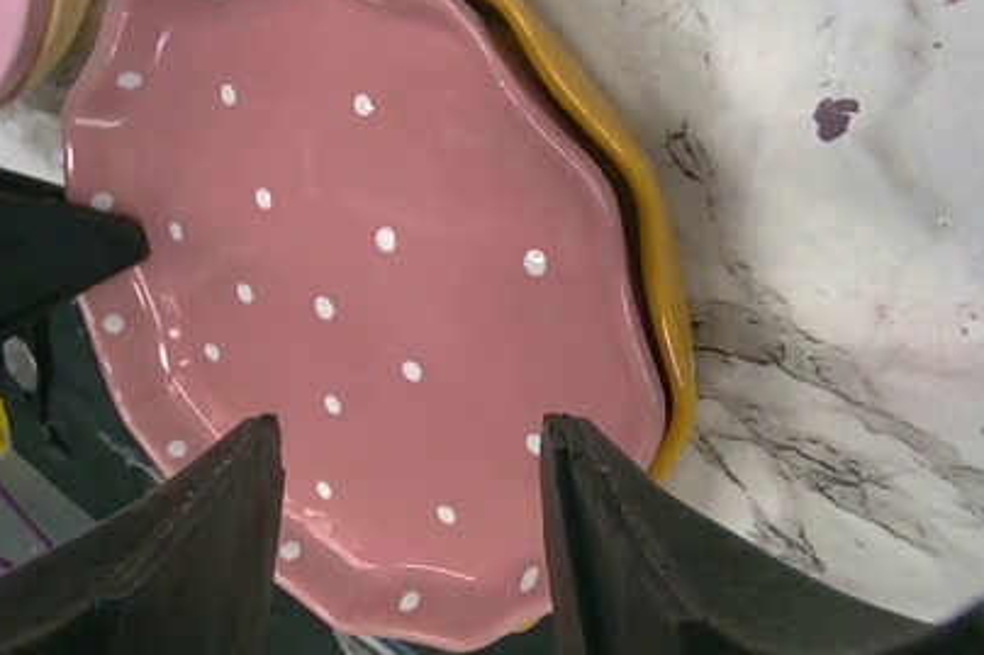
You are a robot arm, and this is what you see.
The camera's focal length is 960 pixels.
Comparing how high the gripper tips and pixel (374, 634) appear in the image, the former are higher.
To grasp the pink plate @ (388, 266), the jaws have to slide left.
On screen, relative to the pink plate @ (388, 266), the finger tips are lower.
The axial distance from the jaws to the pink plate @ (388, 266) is 8.7 cm.
